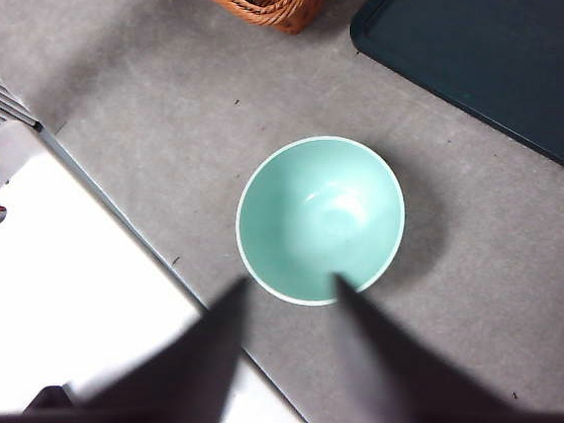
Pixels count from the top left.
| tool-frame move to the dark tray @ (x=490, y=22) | 6.5 in right / 2.2 in up / 11.5 in forward. |
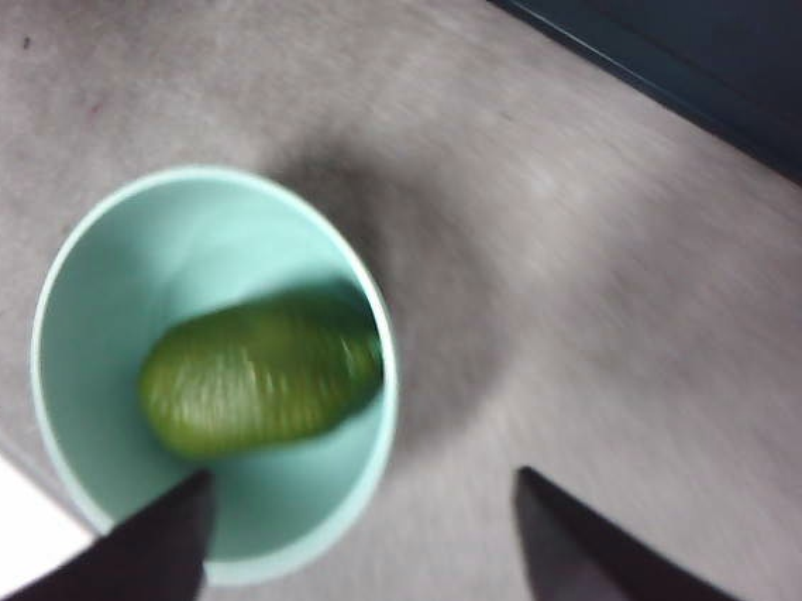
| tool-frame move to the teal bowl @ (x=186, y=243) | 2.4 in left / 0.9 in up / 4.4 in forward. |
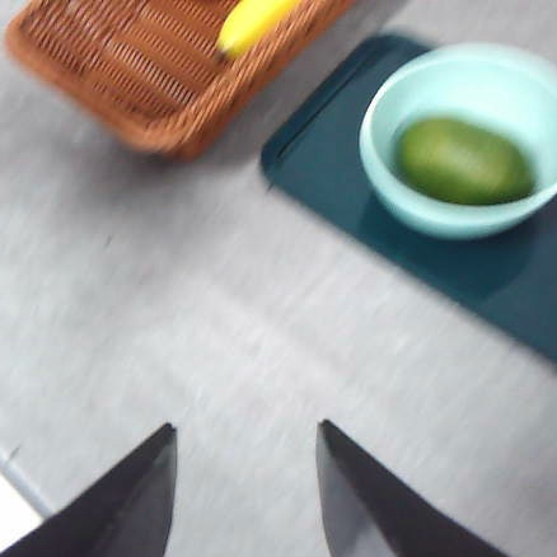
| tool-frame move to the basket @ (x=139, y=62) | 3.3 in left / 3.3 in up / 15.6 in forward. |
